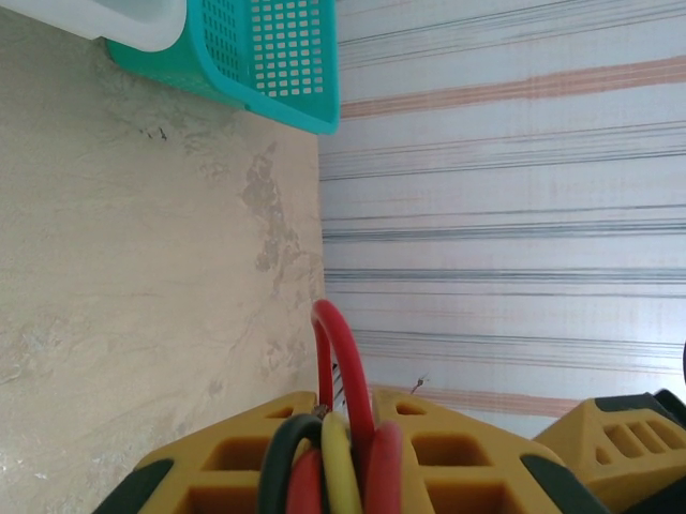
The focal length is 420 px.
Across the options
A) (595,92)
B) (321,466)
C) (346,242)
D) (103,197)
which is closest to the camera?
(321,466)

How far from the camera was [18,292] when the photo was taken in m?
0.251

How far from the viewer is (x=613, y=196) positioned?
0.637 meters

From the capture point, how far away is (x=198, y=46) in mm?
248

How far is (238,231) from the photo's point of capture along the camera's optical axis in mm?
479

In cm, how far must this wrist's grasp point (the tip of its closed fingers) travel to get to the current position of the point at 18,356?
25.2

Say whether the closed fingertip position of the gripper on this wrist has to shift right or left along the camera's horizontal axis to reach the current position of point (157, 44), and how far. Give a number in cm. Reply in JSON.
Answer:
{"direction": "left", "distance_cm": 9.7}

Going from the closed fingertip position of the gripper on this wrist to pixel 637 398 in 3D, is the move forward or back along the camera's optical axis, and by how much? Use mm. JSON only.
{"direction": "forward", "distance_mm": 61}

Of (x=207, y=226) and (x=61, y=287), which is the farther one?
(x=207, y=226)

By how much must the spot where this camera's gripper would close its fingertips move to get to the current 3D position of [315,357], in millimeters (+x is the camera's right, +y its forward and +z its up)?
(-39, 595, -135)

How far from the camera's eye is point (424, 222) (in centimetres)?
73.2

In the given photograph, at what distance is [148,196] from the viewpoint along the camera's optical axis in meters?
0.350

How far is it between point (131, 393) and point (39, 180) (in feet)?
0.572

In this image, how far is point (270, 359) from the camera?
54.6 cm

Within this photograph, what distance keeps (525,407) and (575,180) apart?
0.390 meters

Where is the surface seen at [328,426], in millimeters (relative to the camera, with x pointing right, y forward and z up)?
(-2, 73, -30)

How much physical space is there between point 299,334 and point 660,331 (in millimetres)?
557

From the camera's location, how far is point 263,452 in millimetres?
71

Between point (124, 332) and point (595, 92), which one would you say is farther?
point (595, 92)

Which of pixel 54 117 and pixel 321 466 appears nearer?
pixel 321 466

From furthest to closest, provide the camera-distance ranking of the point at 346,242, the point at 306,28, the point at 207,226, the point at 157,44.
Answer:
the point at 346,242, the point at 306,28, the point at 207,226, the point at 157,44

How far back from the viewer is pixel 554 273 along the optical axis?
677 millimetres

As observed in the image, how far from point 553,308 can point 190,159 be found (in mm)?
600

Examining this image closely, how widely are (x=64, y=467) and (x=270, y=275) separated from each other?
1.011ft

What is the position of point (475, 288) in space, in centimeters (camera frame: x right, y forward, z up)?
(23.5, 71.9, -5.9)

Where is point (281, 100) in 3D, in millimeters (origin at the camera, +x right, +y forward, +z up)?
(-66, 483, 179)

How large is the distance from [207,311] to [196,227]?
86 millimetres
